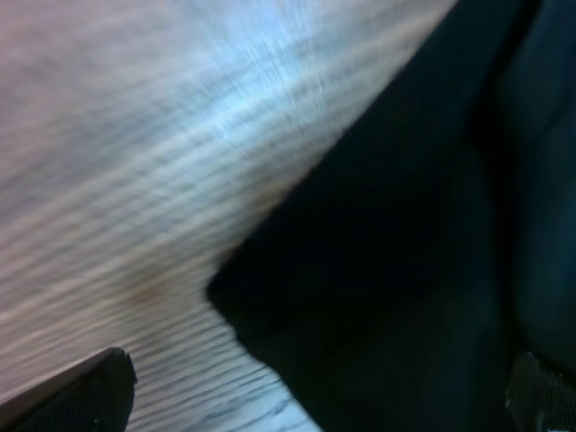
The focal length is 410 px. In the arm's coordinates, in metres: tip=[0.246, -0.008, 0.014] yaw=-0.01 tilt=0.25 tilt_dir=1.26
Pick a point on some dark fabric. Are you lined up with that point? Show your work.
Dark fabric: pixel (497, 228)
Going straight down, the gripper lands at: (314, 323)
Error right in the image ≈ 0.056 m
Error up in the image ≈ 0.029 m
Image right, in the arm's axes = (cos(yaw), sin(yaw)) = (cos(-0.01), sin(-0.01)) = (1.000, -0.010)
Image up, in the arm's axes = (-sin(yaw), cos(yaw)) = (0.010, 1.000)
Move = error right · image right + error up · image up = 0.056 · (1.000, -0.010) + 0.029 · (0.010, 1.000) = (0.056, 0.028) m
Target = tip + move = (0.246, -0.008) + (0.056, 0.028) = (0.302, 0.020) m
Distance to move = √(0.056² + 0.028²) = 0.063 m
Lined up (within 0.02 m)? 0.063 ≥ 0.02, so no
